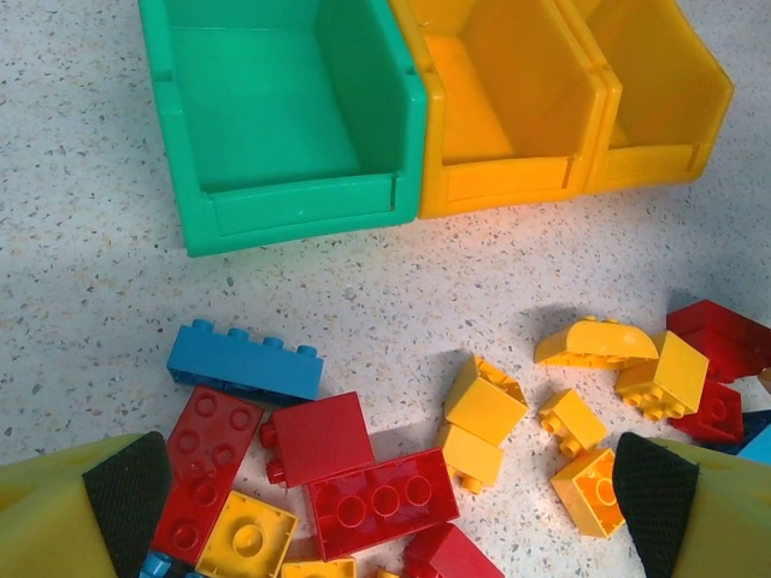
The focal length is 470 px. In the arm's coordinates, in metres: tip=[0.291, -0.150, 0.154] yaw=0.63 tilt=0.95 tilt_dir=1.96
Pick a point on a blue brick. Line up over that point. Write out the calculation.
Blue brick: at (243, 363)
Where the gripper would land: (305, 482)
Offset right in the picture ≈ -0.031 m
Offset up in the picture ≈ 0.046 m
Picture right, in the arm's axes = (cos(yaw), sin(yaw)) = (cos(0.63), sin(0.63)) = (0.808, 0.589)
Picture up, in the arm's axes = (-sin(yaw), cos(yaw)) = (-0.589, 0.808)
Move = offset right * picture right + offset up * picture up = -0.031 * (0.808, 0.589) + 0.046 * (-0.589, 0.808) = (-0.052, 0.019) m
Goal = tip + move = (0.291, -0.150) + (-0.052, 0.019) = (0.239, -0.131) m
Length of the move = sqrt((-0.052)^2 + 0.019^2) = 0.055 m
Lined up before moving (within 0.02 m)? 0.055 >= 0.02, so no
